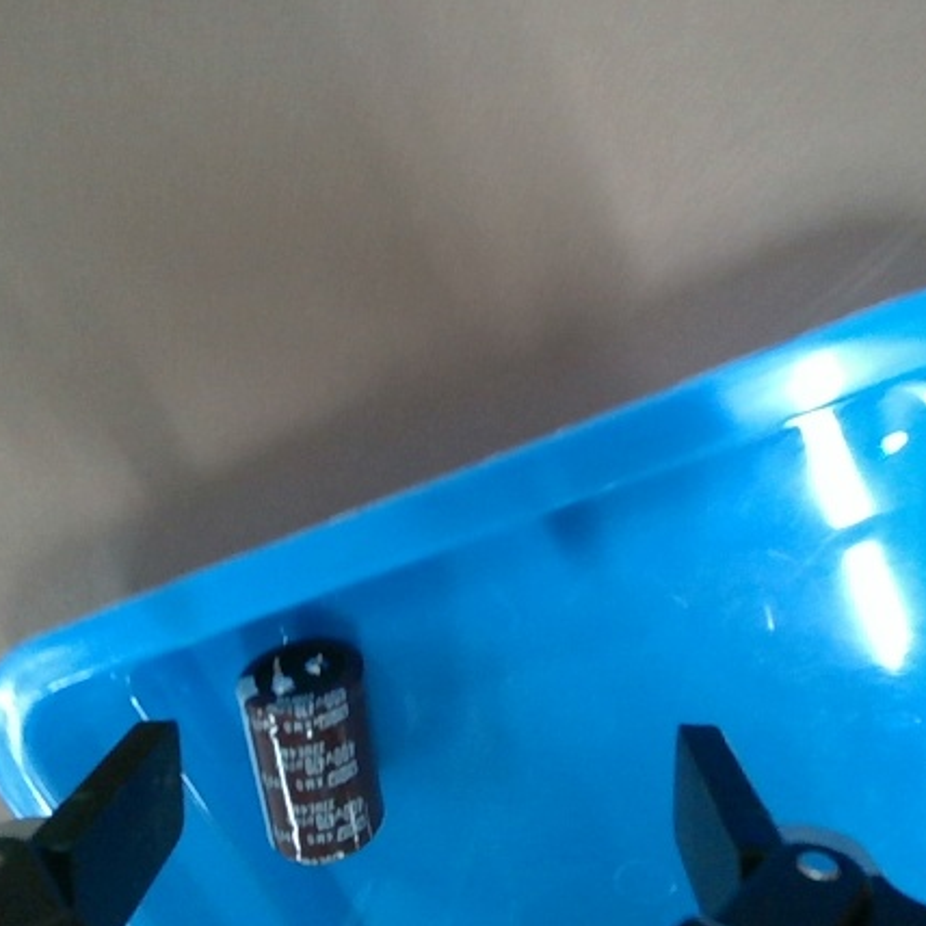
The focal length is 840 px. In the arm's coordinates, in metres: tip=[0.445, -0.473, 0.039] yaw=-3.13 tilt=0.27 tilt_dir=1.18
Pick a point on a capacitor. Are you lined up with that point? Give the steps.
Capacitor: pixel (303, 689)
Spot straight below the gripper: (458, 645)
Offset right in the picture ~ -0.034 m
Offset up in the picture ~ -0.002 m
Picture right, in the arm's axes = (cos(yaw), sin(yaw)) = (cos(-3.13), sin(-3.13)) = (-1.000, -0.012)
Picture up, in the arm's axes = (-sin(yaw), cos(yaw)) = (0.012, -1.000)
Move = offset right * picture right + offset up * picture up = -0.034 * (-1.000, -0.012) + (-0.002) * (0.012, -1.000) = (0.034, 0.002) m
Target = tip + move = (0.445, -0.473) + (0.034, 0.002) = (0.479, -0.471) m
Distance to move = sqrt(0.034**2 + 0.002**2) = 0.034 m
Lined up (within 0.02 m)? 0.034 >= 0.02, so no
